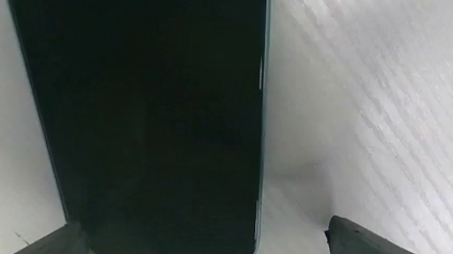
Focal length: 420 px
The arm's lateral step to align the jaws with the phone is 0.017 m to the left.
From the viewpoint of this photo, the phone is 0.121 m away.
